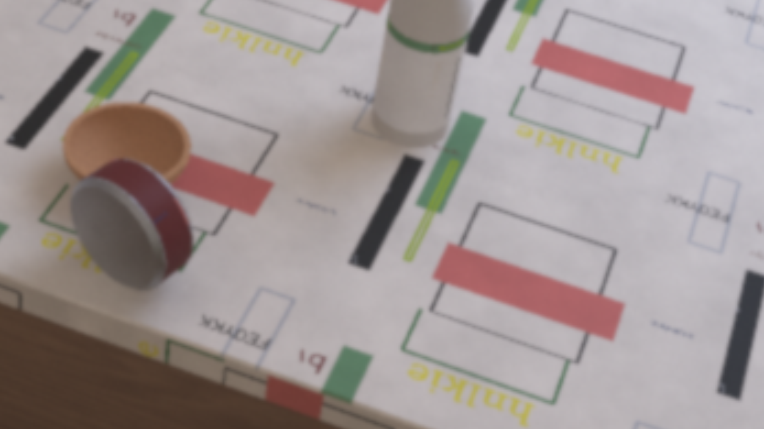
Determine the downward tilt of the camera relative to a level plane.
about 44°
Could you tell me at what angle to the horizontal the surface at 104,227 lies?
about 90°
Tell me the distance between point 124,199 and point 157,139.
about 15.2 cm
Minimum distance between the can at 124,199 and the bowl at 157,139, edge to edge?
about 1.1 cm
